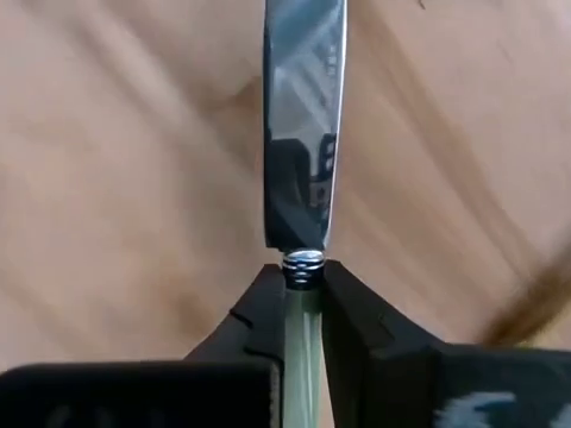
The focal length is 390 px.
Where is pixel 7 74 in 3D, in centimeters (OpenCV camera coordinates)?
(-8.3, -4.2, 11.0)

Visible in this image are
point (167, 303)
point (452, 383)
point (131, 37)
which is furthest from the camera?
point (167, 303)

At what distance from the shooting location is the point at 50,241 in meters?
0.126

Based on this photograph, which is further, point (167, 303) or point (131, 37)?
point (167, 303)

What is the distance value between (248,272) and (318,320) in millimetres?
35

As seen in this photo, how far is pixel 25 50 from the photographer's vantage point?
0.108 meters

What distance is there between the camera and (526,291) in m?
0.128

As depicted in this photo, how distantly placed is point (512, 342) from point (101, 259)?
14.1 centimetres

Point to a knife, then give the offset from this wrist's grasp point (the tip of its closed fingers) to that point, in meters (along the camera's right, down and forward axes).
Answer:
[300, 143], offset (0.000, -0.034, -0.024)

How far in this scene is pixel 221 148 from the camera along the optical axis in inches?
4.54

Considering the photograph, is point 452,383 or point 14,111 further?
point 14,111

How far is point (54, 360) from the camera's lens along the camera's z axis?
140 millimetres

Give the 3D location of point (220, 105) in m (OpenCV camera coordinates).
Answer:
(-0.019, -0.032, 0.112)

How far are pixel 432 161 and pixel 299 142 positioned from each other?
0.163 feet

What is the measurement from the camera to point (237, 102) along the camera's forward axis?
111 millimetres

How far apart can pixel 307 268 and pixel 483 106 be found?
0.223ft

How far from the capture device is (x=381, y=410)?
0.062m

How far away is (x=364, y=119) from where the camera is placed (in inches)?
4.43
